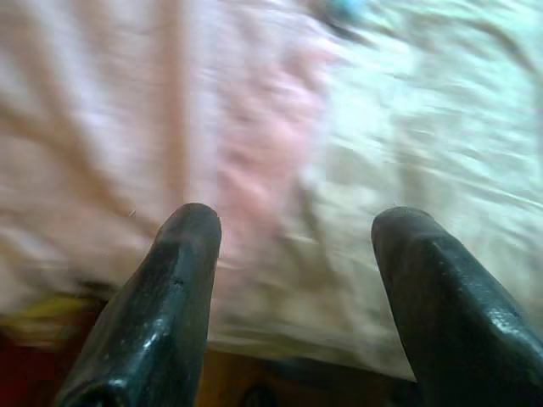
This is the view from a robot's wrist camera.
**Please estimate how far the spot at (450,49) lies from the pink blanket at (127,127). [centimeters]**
31.5 cm.

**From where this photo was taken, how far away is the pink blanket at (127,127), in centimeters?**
23.6 cm.

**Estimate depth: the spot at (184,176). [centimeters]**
24.5 cm.

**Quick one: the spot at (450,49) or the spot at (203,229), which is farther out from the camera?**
The spot at (450,49).

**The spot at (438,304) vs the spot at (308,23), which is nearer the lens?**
The spot at (438,304).

